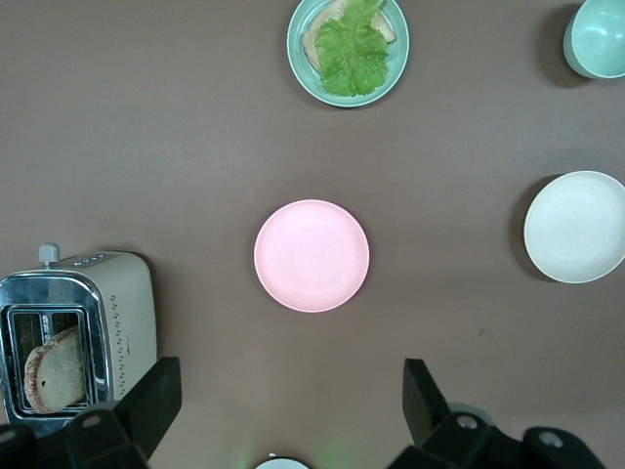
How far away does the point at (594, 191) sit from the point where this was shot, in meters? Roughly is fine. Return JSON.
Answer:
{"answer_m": 0.65}
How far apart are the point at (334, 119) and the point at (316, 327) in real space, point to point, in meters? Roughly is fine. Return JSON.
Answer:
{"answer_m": 0.37}
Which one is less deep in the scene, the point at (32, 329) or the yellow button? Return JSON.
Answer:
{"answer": null}
